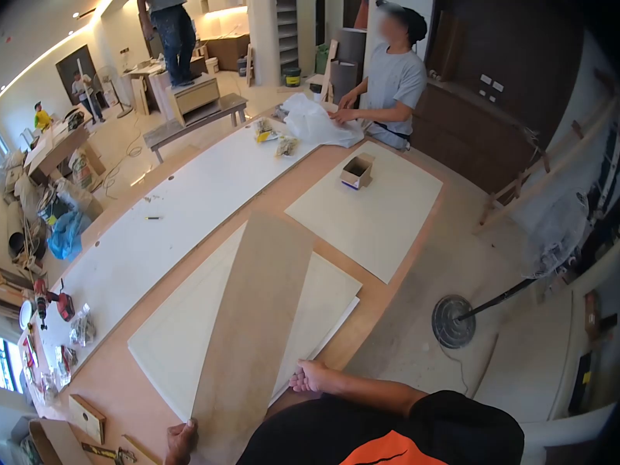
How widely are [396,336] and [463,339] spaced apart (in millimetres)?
587

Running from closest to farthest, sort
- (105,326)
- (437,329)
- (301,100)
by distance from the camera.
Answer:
(105,326) < (301,100) < (437,329)

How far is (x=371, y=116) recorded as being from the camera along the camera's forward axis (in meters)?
1.108

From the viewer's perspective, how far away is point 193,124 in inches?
80.29

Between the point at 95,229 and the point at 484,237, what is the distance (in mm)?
3103

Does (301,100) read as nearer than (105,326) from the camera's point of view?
No

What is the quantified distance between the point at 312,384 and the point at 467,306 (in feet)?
5.380

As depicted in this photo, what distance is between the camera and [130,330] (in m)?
0.596

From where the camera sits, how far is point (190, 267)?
2.544 feet

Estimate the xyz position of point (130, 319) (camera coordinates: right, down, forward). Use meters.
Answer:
(-0.633, 0.307, 0.624)

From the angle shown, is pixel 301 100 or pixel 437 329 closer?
pixel 301 100

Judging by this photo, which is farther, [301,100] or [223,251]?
[301,100]

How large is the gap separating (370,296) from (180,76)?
2402 mm

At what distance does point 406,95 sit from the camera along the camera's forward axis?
95.1 centimetres

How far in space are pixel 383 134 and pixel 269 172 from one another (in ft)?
2.319

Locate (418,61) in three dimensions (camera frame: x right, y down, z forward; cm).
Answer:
(54.3, -82.9, 84.4)

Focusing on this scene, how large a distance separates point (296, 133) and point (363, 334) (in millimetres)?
954

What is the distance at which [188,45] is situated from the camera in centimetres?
152.9

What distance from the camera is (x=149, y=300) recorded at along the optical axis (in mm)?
677

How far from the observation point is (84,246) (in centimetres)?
83.0

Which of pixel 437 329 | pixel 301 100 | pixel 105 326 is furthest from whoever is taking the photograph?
pixel 437 329

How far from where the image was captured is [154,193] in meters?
0.973

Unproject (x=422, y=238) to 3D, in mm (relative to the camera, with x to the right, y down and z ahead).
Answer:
(484, 22, 944)
